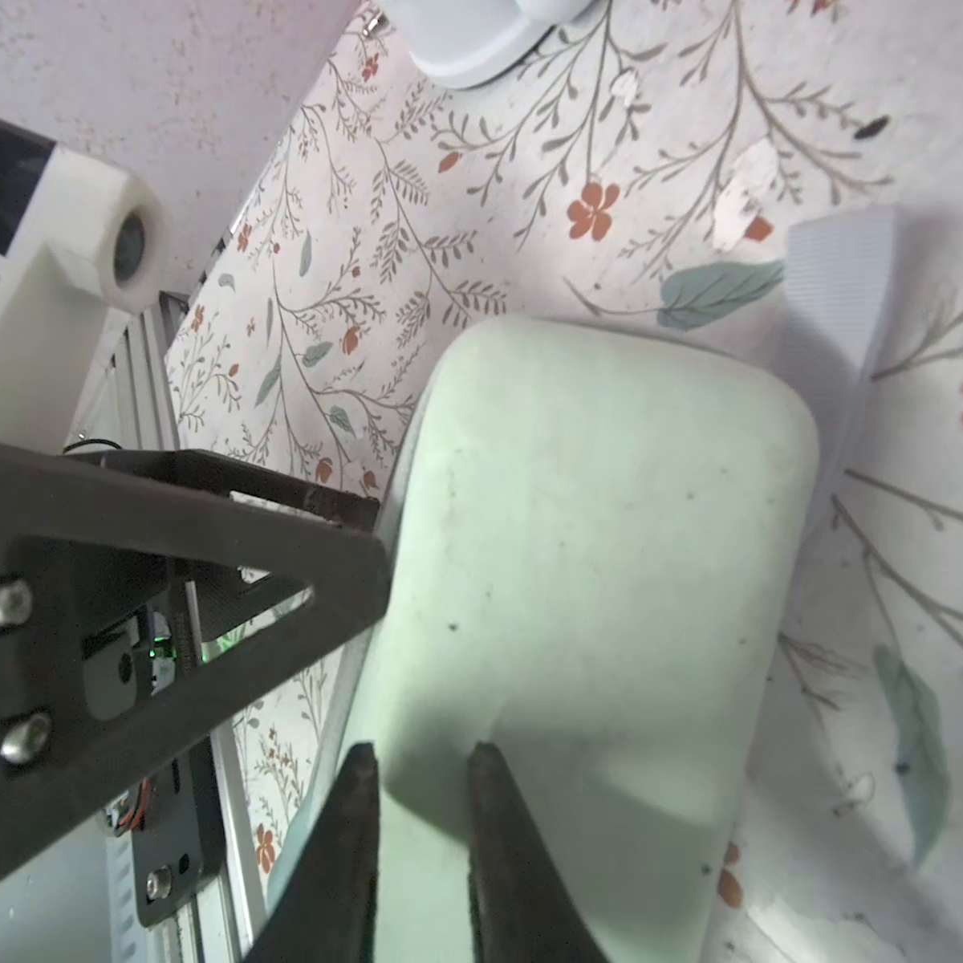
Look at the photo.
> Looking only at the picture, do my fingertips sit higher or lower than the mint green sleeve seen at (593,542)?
The fingertips are lower in the picture.
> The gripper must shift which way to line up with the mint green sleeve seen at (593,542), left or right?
Pretty sure it's right.
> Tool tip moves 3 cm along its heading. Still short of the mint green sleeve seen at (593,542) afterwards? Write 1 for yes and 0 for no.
0
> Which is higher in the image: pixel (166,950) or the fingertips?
In the image, the fingertips appear higher than pixel (166,950).
